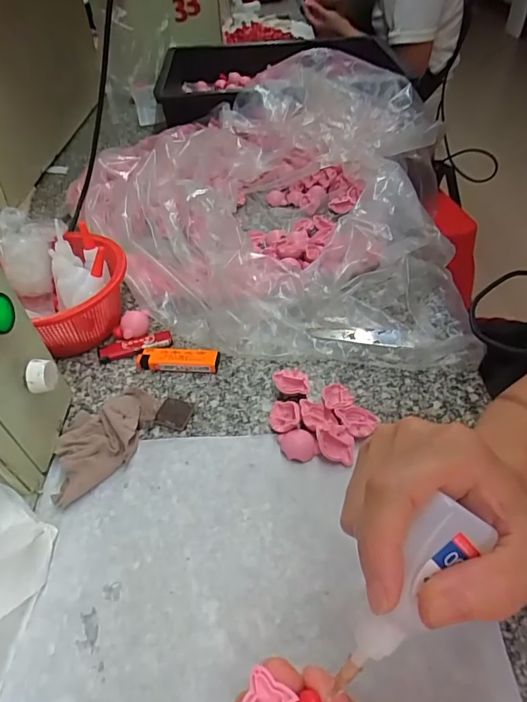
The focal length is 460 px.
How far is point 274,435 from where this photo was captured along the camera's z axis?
39.7 centimetres

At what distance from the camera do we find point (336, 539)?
33.3 cm

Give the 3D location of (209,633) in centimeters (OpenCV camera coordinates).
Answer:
(-3.5, 18.2, 29.5)

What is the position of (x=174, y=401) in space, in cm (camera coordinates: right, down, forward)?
(-8.2, 4.7, 42.0)

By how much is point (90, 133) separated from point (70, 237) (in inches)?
22.02

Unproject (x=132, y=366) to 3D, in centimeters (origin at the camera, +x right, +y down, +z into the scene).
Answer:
(-13.3, 1.6, 46.5)

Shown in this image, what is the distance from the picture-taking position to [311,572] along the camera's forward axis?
31.9cm

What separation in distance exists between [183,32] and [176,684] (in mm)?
1242

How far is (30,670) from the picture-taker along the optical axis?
0.287 meters

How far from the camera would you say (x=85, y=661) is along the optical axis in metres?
0.288

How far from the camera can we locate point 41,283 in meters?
0.482

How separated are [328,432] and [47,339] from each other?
285 millimetres

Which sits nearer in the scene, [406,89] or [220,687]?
[220,687]

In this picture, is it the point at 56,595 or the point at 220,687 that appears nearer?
the point at 220,687

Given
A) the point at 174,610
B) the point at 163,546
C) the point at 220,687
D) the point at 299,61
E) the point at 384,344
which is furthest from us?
the point at 299,61

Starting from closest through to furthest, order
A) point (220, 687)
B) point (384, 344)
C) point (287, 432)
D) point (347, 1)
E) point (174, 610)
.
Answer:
1. point (220, 687)
2. point (174, 610)
3. point (287, 432)
4. point (384, 344)
5. point (347, 1)

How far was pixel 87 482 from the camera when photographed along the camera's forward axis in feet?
1.200

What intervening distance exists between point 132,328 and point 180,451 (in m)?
0.152

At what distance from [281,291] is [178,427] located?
181mm

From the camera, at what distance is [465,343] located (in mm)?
457

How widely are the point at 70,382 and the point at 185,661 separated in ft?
0.907

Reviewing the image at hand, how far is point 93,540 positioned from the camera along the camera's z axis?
342 millimetres
